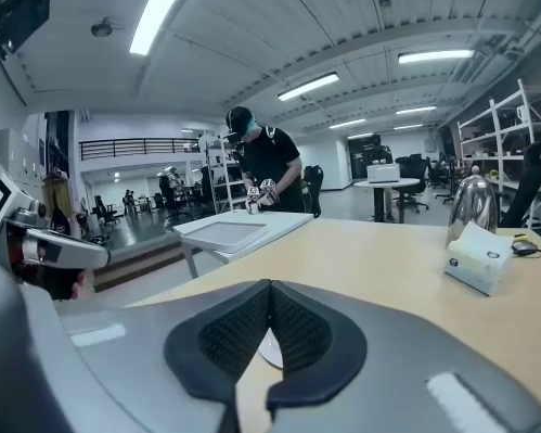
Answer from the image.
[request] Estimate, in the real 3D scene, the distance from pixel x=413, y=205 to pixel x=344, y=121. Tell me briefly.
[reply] Straight line: 3.24 m.
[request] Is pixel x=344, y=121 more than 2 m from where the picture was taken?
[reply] Yes
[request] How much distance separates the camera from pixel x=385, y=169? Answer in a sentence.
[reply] I'd estimate 1.90 m.
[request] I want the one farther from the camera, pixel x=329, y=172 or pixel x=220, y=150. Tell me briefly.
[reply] Pixel x=329, y=172.
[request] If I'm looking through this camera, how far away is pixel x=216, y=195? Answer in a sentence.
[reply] Its depth is about 3.41 m.
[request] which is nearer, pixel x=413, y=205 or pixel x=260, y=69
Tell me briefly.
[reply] Going with pixel x=260, y=69.
